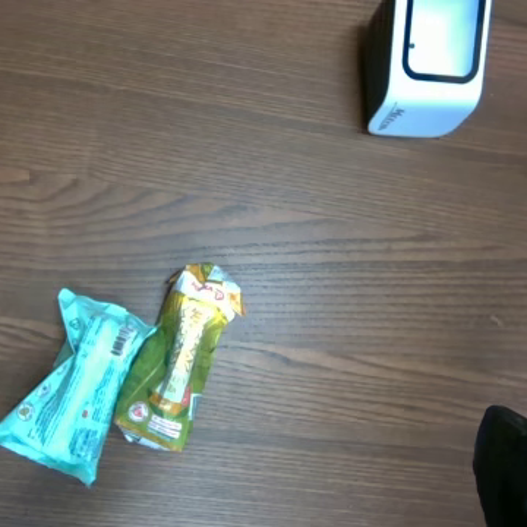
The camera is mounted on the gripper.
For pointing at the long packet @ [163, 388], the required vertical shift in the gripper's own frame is down.
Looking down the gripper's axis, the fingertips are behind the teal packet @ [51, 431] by 0.178 metres.
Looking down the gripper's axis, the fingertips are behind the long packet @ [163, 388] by 0.202 metres.
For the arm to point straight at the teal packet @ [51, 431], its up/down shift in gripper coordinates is 0.180 metres down.
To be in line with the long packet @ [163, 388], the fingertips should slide 0.041 metres to the left.
